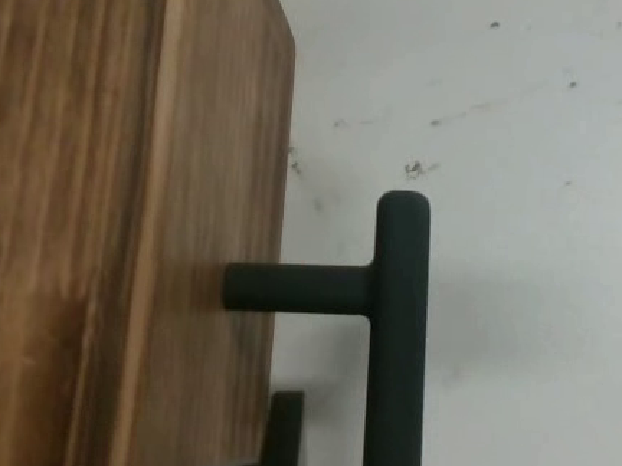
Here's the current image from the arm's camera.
**Question:** Which is further off, pixel column 570, row 112 or pixel column 62, row 135?
**Answer:** pixel column 570, row 112

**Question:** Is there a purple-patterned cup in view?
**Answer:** No.

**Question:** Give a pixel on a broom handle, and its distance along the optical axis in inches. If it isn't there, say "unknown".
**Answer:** unknown

**Question:** What's the camera's distance to pixel column 125, row 64 in inches? Leave out the unit.
**Answer:** 7.5

**Question:** What's the camera's distance to the handle at pixel column 398, row 345 in inches? Leave out the unit. If it isn't there, say "unknown".
**Answer:** 8.7

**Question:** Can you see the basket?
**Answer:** No.

